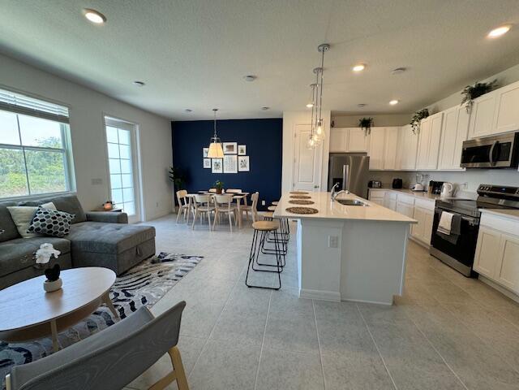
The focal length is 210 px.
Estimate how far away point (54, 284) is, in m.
1.57
